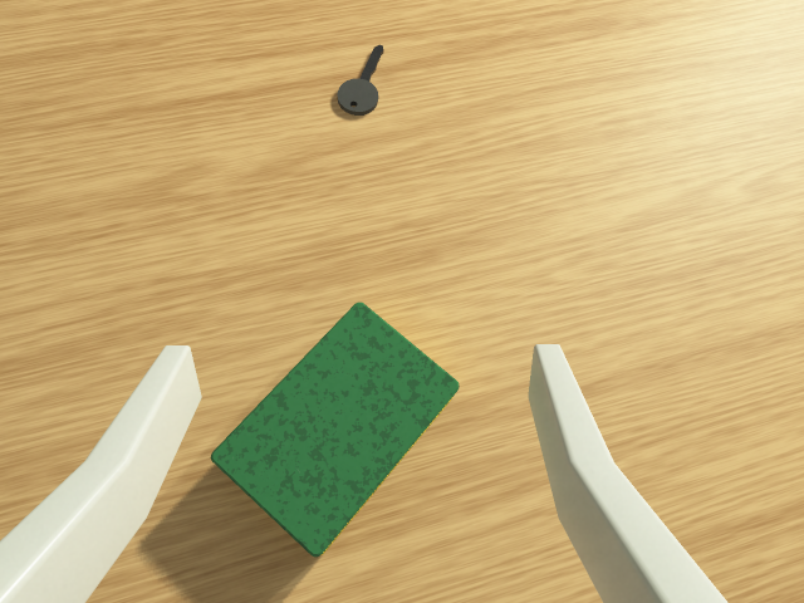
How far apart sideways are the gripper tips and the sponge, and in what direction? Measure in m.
left by 0.021
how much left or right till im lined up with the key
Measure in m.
left by 0.019
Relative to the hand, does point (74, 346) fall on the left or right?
left
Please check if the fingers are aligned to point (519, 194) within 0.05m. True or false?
false
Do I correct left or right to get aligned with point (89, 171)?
left
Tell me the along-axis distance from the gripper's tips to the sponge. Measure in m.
0.097
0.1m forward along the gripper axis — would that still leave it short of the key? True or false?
true
